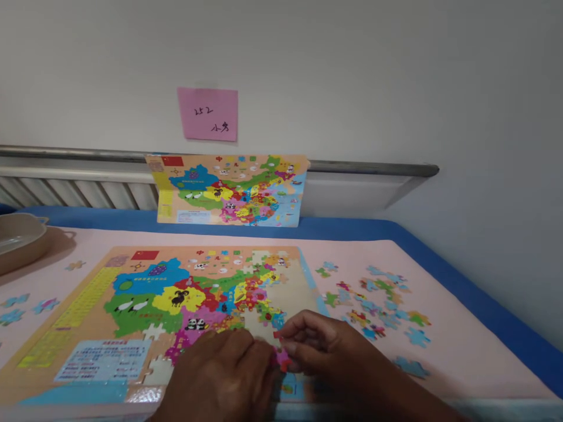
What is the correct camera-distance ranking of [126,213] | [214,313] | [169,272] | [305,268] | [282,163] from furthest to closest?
[126,213], [282,163], [305,268], [169,272], [214,313]

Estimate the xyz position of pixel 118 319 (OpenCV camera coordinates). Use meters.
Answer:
(-0.258, 0.234, 0.248)

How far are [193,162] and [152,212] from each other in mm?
293

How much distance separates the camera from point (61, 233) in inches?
15.71

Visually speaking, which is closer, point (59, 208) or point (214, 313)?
point (214, 313)

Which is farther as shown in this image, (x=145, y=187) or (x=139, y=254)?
(x=145, y=187)

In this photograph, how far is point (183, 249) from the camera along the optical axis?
412mm

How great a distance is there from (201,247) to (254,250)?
0.13 meters

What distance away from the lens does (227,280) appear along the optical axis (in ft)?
1.15

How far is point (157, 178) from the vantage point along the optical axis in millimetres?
469

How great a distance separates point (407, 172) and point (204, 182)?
55.3 cm

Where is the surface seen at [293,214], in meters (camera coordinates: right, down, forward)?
(0.031, 0.015, 0.566)

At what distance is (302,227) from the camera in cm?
58.1

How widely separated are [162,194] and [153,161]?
13.3 centimetres

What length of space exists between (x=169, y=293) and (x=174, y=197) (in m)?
0.35

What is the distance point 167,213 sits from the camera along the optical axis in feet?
1.67

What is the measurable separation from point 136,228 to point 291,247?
0.45m

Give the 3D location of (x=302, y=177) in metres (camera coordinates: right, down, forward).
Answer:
(0.054, -0.119, 0.522)

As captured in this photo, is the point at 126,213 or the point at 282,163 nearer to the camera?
the point at 282,163

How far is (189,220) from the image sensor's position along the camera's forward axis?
1.706 feet

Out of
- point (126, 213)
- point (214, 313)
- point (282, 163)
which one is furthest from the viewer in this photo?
point (126, 213)

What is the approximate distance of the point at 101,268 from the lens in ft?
1.06

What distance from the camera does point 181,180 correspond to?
47.9 centimetres
